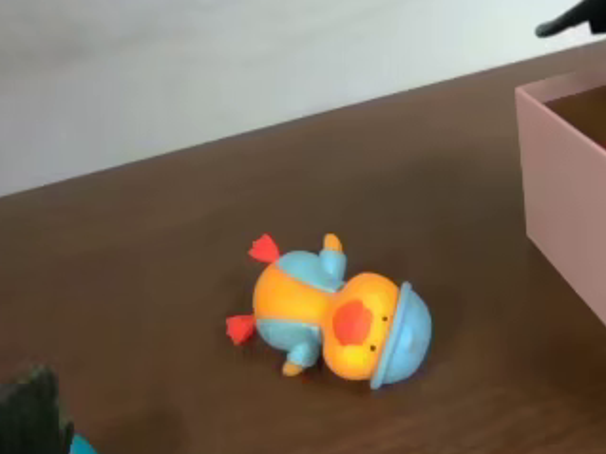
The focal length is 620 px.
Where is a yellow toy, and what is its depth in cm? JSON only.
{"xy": [356, 321], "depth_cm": 29.1}
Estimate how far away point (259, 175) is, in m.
0.537
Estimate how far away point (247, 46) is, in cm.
58.4
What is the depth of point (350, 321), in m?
0.292
